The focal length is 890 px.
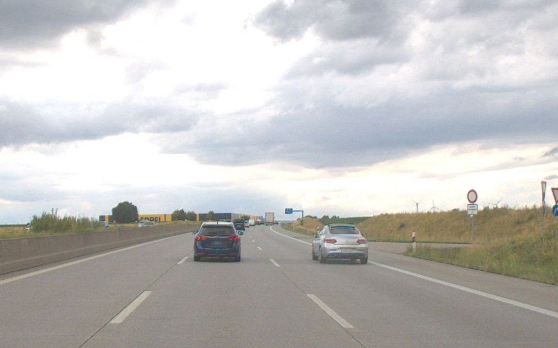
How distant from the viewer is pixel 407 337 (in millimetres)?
12122

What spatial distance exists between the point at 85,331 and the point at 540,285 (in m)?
13.9

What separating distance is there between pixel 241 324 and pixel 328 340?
2135 mm

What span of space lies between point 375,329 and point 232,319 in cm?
245

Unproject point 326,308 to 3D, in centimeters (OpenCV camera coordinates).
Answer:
(84, 230, 1596)

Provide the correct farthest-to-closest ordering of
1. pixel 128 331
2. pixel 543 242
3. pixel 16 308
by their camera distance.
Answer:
pixel 543 242, pixel 16 308, pixel 128 331

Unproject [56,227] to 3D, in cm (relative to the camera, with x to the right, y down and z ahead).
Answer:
(-951, 216, 3765)

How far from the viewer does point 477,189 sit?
2010 inches

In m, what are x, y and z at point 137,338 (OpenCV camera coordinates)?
(-1.86, 2.06, 11.54)

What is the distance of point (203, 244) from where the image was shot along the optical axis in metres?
31.3

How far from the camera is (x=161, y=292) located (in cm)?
1902

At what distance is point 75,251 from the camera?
35256mm

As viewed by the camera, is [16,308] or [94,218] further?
[94,218]

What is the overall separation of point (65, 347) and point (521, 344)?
5811mm

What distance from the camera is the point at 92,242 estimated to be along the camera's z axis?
40.3 meters

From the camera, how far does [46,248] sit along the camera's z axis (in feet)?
98.8

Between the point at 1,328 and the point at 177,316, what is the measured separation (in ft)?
9.74

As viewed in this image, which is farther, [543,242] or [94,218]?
[94,218]

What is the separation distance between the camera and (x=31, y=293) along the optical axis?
1826 centimetres

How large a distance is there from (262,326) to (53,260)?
19239 millimetres

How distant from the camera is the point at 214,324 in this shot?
44.2 feet

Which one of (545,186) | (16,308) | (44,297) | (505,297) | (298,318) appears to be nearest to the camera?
(298,318)

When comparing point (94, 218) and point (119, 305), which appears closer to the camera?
point (119, 305)
